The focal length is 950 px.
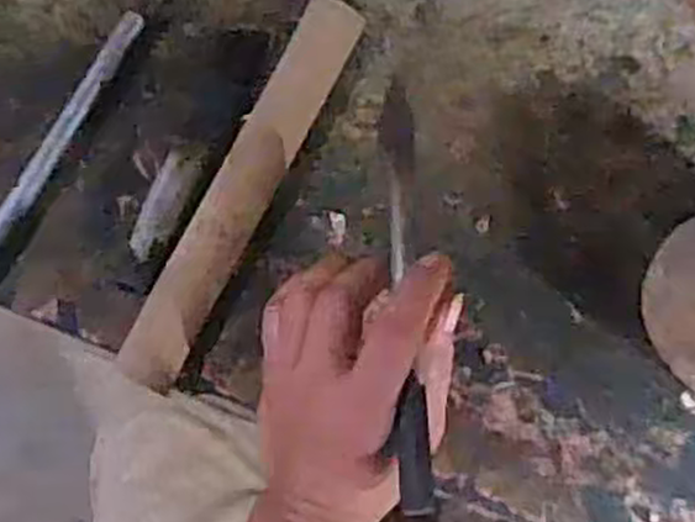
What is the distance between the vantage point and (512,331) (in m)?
0.526

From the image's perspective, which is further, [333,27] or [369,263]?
[333,27]

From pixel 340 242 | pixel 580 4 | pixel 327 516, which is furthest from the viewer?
pixel 580 4

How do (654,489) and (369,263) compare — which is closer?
(369,263)

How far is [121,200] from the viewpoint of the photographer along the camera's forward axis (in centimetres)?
49.3

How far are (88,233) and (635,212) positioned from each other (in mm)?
297

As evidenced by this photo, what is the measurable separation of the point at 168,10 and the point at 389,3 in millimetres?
124

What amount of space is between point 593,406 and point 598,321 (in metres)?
0.047

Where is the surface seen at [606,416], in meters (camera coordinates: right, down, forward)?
(0.134, 0.083, 0.517)

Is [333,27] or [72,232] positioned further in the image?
[333,27]

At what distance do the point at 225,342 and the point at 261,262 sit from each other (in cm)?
4.7

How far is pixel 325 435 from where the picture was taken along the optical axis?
1.393ft

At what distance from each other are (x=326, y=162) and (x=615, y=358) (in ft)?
0.614

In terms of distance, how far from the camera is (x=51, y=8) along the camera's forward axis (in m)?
0.512

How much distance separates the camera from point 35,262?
47.5 centimetres

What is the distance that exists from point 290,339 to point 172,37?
0.633 ft

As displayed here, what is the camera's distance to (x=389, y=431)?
0.418 meters

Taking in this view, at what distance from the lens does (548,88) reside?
55.4 centimetres

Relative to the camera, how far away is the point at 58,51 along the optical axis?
504 mm

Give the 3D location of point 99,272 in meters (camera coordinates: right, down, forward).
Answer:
(-0.129, 0.006, 0.482)

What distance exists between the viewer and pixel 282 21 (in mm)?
540

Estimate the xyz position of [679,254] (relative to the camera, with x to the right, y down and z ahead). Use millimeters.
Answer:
(168, -2, 515)

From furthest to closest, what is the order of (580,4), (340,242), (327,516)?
(580,4)
(340,242)
(327,516)
